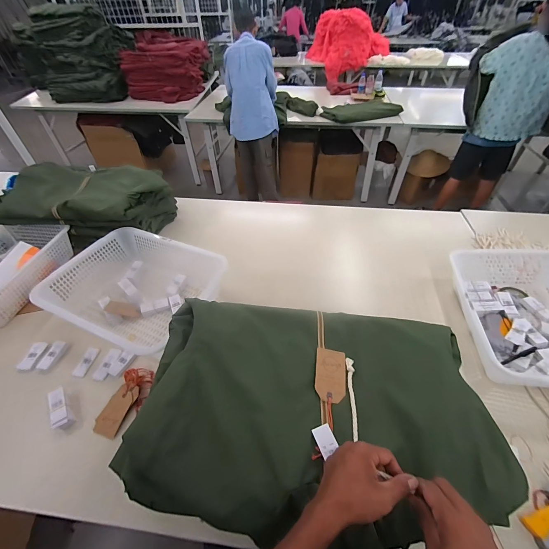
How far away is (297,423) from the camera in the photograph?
0.461 m

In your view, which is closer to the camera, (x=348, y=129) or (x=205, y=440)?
(x=205, y=440)

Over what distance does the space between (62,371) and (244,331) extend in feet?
1.866

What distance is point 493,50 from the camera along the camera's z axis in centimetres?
167.3

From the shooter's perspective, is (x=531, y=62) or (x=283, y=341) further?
(x=531, y=62)

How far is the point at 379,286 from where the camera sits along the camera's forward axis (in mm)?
965

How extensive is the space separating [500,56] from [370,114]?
0.785 metres

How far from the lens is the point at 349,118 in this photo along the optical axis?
214.8cm

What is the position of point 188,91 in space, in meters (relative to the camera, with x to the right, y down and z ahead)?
(-0.732, -1.557, 2.325)

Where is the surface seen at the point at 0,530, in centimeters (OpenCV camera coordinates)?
(-87.2, 81.4, 86.7)

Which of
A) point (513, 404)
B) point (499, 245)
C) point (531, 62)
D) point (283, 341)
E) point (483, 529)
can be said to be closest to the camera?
point (483, 529)

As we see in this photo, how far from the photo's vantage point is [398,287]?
0.952 m

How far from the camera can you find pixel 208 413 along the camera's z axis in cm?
44.9

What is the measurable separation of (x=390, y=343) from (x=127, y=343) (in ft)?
2.075

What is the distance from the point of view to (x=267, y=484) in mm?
409

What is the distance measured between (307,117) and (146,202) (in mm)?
1680

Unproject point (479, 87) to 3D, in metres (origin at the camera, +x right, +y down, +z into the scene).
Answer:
(1.331, -1.213, 1.776)

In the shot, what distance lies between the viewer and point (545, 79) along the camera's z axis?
1625 mm

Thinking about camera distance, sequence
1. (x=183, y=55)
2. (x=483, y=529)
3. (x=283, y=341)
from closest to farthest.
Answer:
(x=483, y=529), (x=283, y=341), (x=183, y=55)

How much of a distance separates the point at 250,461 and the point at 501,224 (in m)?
1.325

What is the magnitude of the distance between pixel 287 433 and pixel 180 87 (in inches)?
105.29

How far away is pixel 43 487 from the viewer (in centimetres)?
56.5

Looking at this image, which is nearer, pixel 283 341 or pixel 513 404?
pixel 283 341
